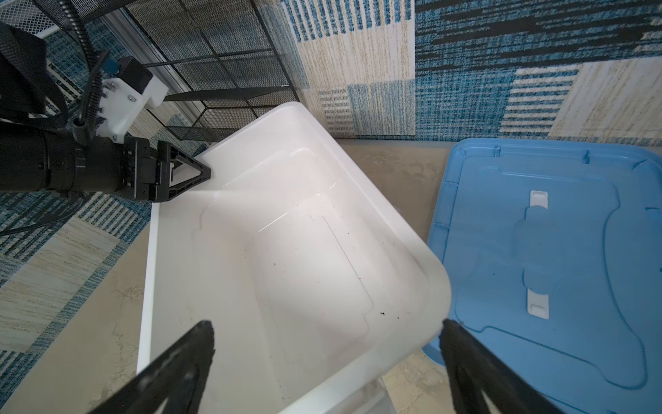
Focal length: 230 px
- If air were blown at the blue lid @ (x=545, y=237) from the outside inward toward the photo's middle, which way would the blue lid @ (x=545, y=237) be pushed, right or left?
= left
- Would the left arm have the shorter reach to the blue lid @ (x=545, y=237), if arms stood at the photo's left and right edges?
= no
